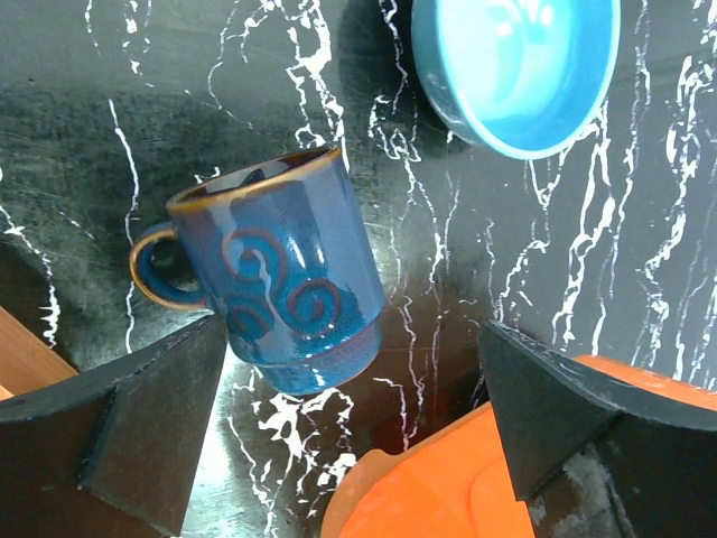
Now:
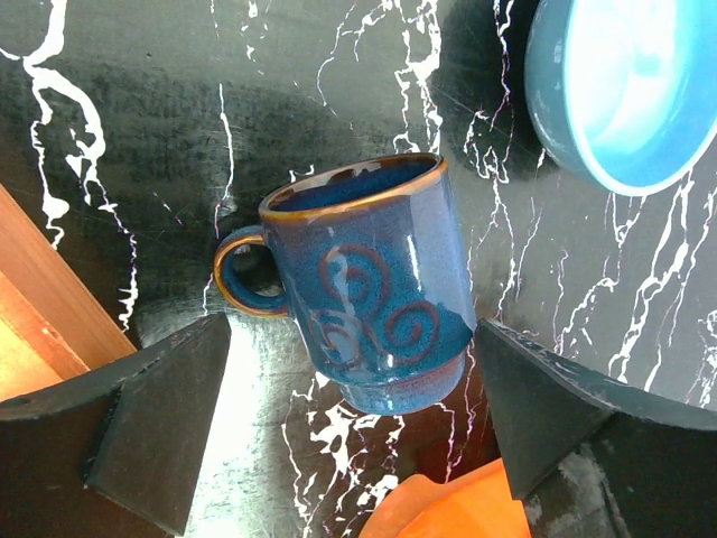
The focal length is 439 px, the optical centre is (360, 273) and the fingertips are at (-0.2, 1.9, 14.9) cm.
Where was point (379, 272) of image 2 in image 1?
[275, 252]
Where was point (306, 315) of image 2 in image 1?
[216, 301]
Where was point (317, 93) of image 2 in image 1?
[211, 98]
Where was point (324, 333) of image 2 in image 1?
[234, 317]
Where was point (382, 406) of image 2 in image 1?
[298, 384]
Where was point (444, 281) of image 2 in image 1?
[343, 259]
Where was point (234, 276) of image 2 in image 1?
[153, 273]
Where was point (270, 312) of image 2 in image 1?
[190, 304]
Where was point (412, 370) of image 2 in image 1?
[320, 345]
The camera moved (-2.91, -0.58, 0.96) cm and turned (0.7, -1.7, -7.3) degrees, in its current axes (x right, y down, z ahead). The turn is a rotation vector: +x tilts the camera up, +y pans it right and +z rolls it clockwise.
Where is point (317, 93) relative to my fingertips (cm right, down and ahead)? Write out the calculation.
In image 1: (211, 98)
Lens distortion: small
With the camera's turn undone = (211, 98) rotated by (-0.7, 1.7, 7.3) degrees = (249, 89)
Disparity in x = 249 − 317 = -68 px
Pixels from centre = 249 − 360 = -111 px
Depth = (focal length × move right − pixels from centre × move ahead) / disparity = (439 × (-2.91) − (-111) × 0.96) / (-68) = (-1277.49 − (-106.56)) / (-68) = -1170.93 / (-68) = 17.2 cm
Right of the camera = (x − centre x) × depth / focal length = (317 − 360) × 17.2 / 439 = -1.7 cm
Down from the camera = (y − centre y) × depth / focal length = (93 − 273) × 17.2 / 439 = -7.1 cm
From the fingertips = (right, down, depth) − fingertips = (-1.7, -7.1, 17.2) − (-0.2, 1.9, 14.9) = (-1.5, -9.0, 2.3) cm
Between the fingers? no
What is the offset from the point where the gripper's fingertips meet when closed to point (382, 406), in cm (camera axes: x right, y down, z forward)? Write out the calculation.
In image 1: (298, 384)
Lens distortion: small
With the camera's turn undone = (298, 384) rotated by (-0.7, 1.7, 7.3) degrees = (297, 381)
Disparity in x = 297 − 382 = -85 px
Pixels from centre = 297 − 360 = -63 px
Depth = (focal length × move right − pixels from centre × move ahead) / disparity = (439 × (-2.91) − (-63) × 0.96) / (-85) = (-1277.49 − (-60.48)) / (-85) = -1217.01 / (-85) = 14.3 cm
Right of the camera = (x − centre x) × depth / focal length = (382 − 360) × 14.3 / 439 = 0.7 cm
Down from the camera = (y − centre y) × depth / focal length = (406 − 273) × 14.3 / 439 = 4.3 cm
From the fingertips = (right, down, depth) − fingertips = (0.7, 4.3, 14.3) − (-0.2, 1.9, 14.9) = (0.9, 2.4, -0.6) cm
Between the fingers? maybe
